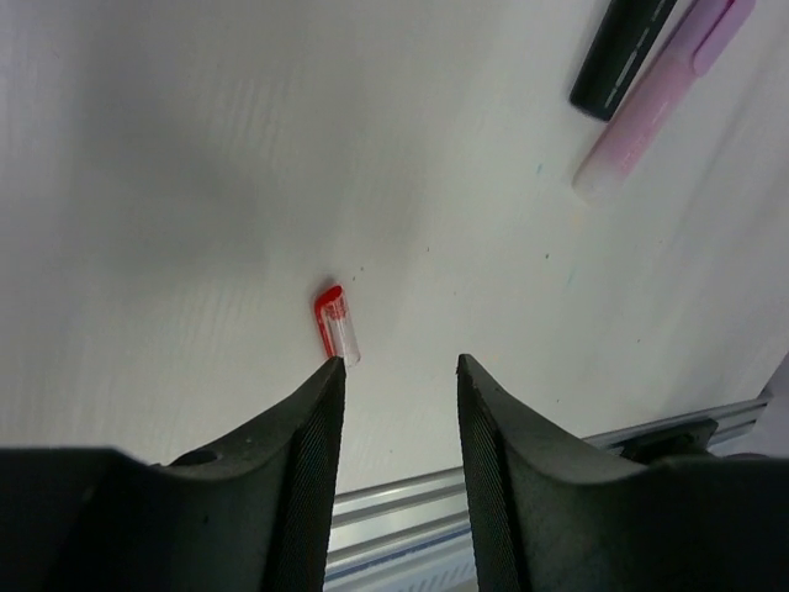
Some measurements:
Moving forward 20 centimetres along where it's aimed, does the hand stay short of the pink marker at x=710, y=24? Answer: No.
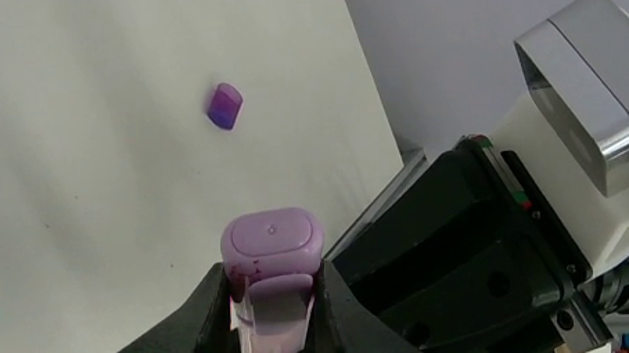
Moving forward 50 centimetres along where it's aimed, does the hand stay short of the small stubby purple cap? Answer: No.
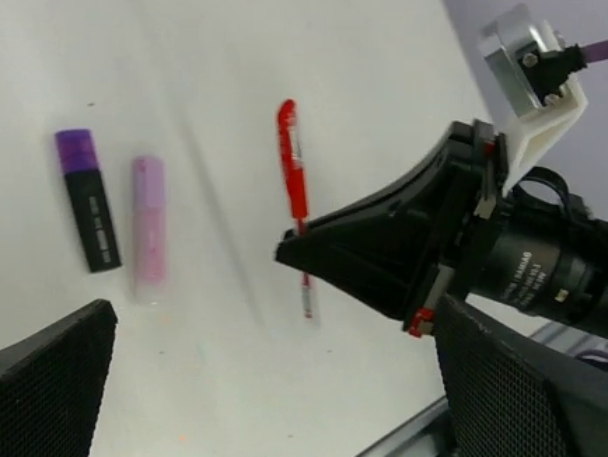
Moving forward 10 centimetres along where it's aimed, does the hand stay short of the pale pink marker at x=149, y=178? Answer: Yes.
